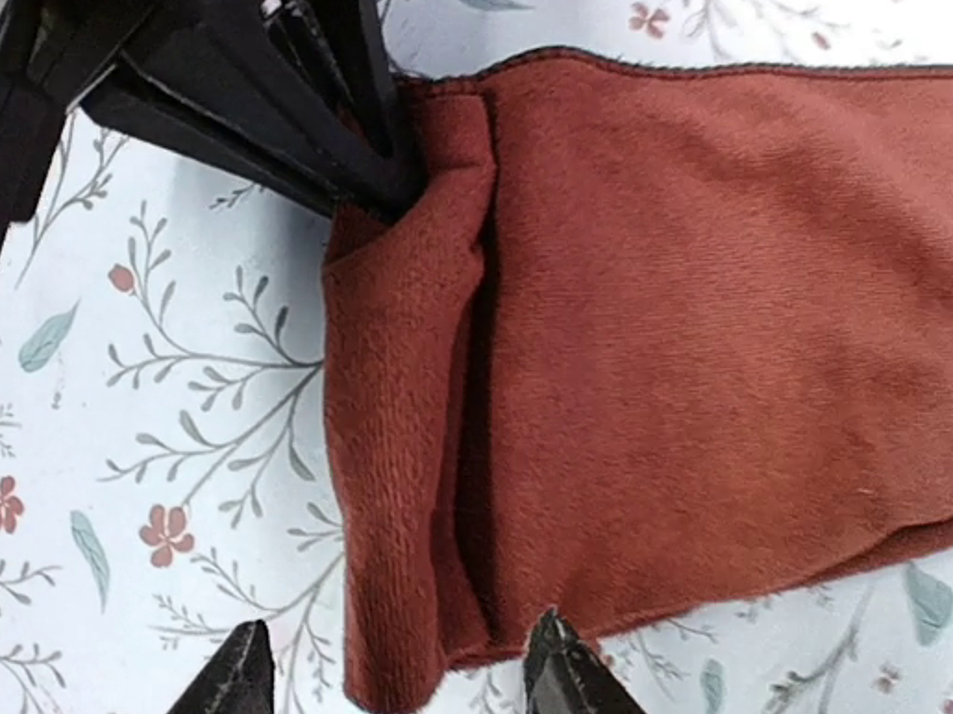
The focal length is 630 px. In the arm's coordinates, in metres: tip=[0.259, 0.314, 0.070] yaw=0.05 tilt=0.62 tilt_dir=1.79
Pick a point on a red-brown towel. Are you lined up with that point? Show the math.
Red-brown towel: at (654, 370)
Spot straight below the gripper: (411, 616)
Error right in the image ≈ 0.058 m
Error up in the image ≈ 0.047 m
Image right, in the arm's axes = (cos(yaw), sin(yaw)) = (cos(0.05), sin(0.05)) = (0.999, 0.050)
Image up, in the arm's axes = (-sin(yaw), cos(yaw)) = (-0.050, 0.999)
Move = error right * image right + error up * image up = 0.058 * (0.999, 0.050) + 0.047 * (-0.050, 0.999) = (0.056, 0.050) m
New position = tip + move = (0.259, 0.314) + (0.056, 0.050) = (0.315, 0.364) m
Length of the move = sqrt(0.056^2 + 0.050^2) = 0.075 m
Lined up (within 0.02 m)? 0.075 >= 0.02, so no
